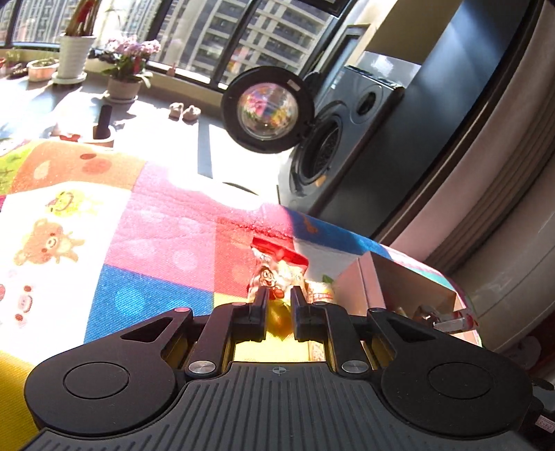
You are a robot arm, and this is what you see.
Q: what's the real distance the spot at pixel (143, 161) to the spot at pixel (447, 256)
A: 0.729 m
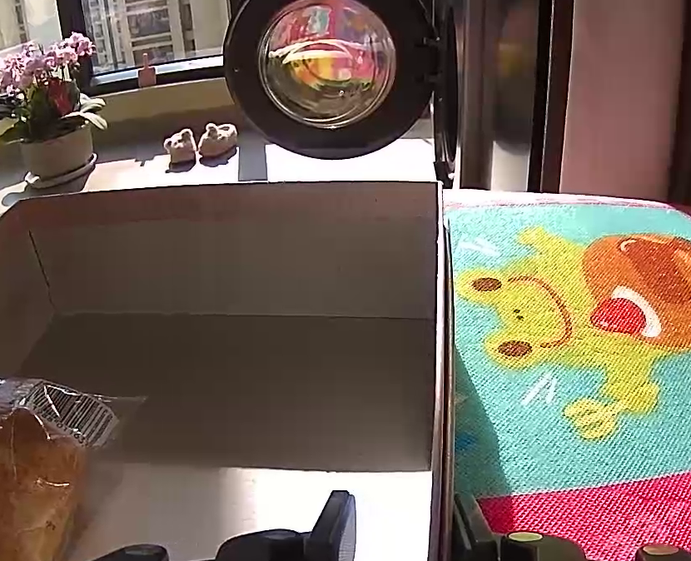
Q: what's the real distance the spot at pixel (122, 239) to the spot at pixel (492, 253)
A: 0.176 m
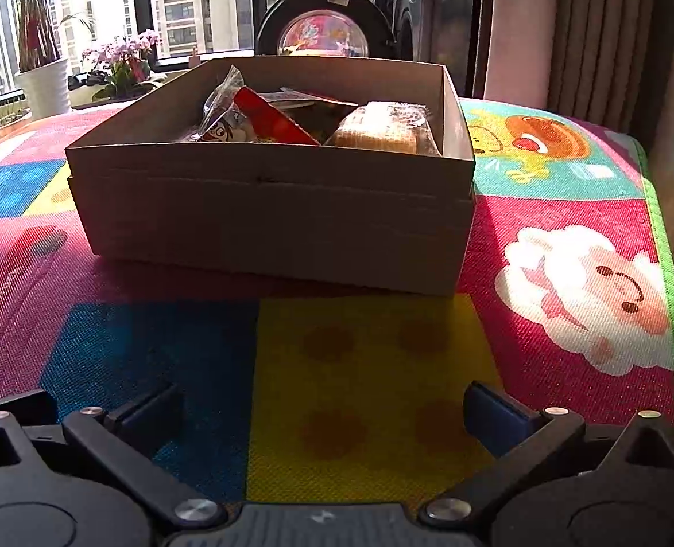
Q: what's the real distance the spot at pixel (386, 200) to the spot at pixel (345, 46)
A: 1.469 m
